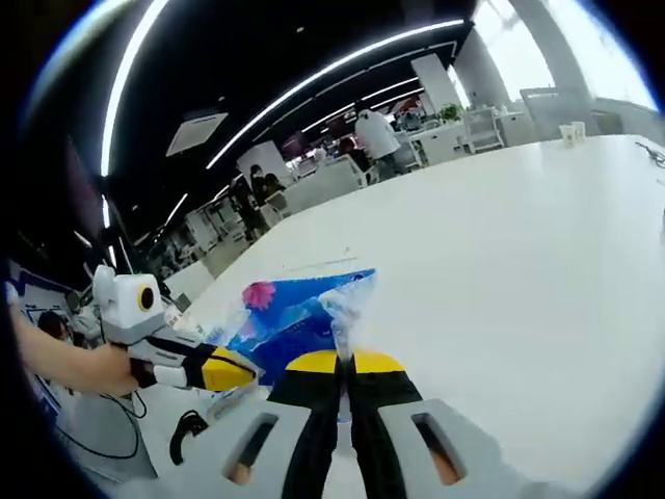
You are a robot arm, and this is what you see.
Q1. Could you tell me how far apart the table @ (520, 260) and pixel (435, 153) really are? Round it.
A1. ~2.8 m

Q2. Need the closer of the table @ (520, 260) and pixel (410, 143) to the camera.
A2. The table @ (520, 260)

Q3. What's the length of the vector from pixel (259, 201) to pixel (191, 241)? Round it.
A3. ~2.7 m

Q4. Estimate, in the real 3D scene, the distance from pixel (352, 173) to pixel (410, 143). Round it.
A4. ~1.9 m

Q5. how much behind pixel (435, 153) is pixel (191, 241)
Round it.
A5. ~2.1 m

Q6. Figure out the depth difference between pixel (460, 129) and the closer pixel (352, 173)
Round it.
A6. ~1.1 m

Q7. Compute the depth of pixel (316, 115) in camera coordinates. Round it.
A7. ~4.4 m

Q8. Could you estimate how far pixel (259, 201) is from the camera? Round it.
A8. ~3.5 m

